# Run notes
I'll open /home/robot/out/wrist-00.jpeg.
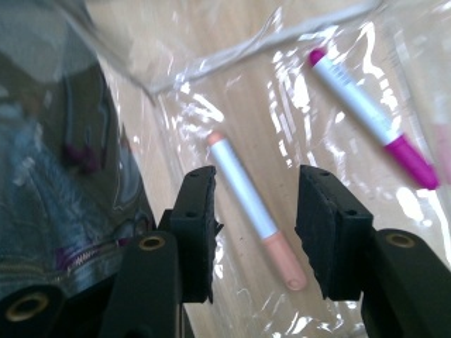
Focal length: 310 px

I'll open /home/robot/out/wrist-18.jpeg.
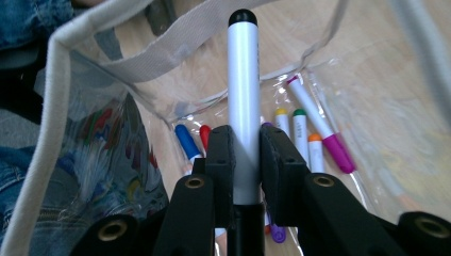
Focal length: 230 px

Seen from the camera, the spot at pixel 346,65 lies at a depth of 0.304 metres.
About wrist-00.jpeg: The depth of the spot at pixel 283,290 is 0.238 metres.
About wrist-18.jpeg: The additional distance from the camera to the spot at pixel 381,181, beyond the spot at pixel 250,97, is 0.172 metres.
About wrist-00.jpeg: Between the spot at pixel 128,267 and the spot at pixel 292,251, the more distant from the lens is the spot at pixel 292,251.
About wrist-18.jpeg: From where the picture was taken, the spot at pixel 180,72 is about 0.324 metres away.
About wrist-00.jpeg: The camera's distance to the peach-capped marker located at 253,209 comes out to 0.232 metres.
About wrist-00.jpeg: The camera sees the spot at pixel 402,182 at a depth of 0.231 metres.
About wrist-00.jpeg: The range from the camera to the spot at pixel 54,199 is 0.283 metres.
